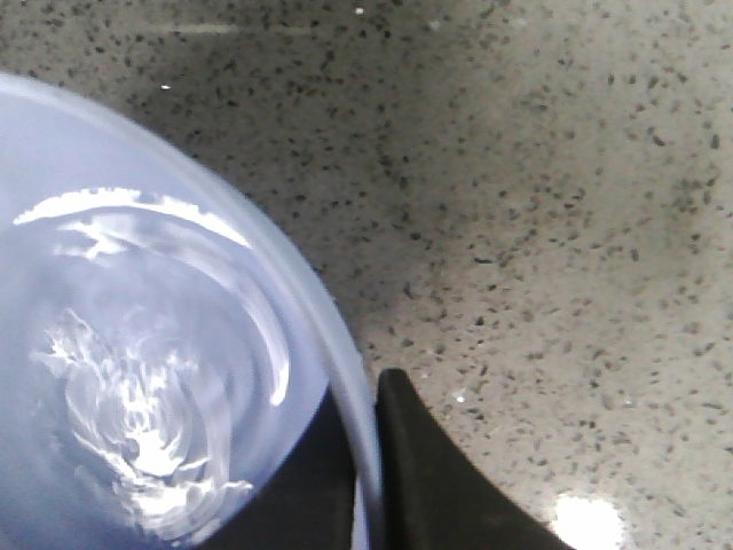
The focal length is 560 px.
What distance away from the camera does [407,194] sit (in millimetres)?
152

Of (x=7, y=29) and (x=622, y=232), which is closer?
(x=622, y=232)

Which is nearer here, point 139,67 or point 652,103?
point 652,103

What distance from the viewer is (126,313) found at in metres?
0.145

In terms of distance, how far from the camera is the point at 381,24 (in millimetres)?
151

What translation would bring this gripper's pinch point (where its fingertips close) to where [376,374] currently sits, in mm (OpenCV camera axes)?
(1, -1, 39)

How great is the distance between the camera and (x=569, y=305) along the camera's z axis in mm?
147

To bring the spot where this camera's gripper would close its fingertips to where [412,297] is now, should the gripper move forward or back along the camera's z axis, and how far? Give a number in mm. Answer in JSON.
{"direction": "forward", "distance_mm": 36}

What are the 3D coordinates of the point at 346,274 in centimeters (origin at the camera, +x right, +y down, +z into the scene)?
(-0.7, 0.3, 15.6)

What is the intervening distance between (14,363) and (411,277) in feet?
0.346

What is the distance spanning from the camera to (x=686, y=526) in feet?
0.479

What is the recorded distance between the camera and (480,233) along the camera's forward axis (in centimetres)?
15.0

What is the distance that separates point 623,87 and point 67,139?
13.2cm

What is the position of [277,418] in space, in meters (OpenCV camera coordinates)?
(-0.024, 0.039, 0.142)

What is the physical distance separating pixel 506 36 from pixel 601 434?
0.107 m

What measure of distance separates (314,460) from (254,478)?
72 millimetres

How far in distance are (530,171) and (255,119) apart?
7.7cm

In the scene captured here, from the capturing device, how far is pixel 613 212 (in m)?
0.145

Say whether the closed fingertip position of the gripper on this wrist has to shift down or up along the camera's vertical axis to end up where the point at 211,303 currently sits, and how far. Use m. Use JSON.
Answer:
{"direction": "up", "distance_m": 0.022}

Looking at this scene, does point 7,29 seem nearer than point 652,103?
No

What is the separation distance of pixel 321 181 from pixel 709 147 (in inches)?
3.90

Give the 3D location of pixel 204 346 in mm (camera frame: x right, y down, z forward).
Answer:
(-43, 21, 144)

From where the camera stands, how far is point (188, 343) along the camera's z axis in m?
0.144

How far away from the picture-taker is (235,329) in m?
0.142

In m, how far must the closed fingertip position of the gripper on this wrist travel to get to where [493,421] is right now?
0.049
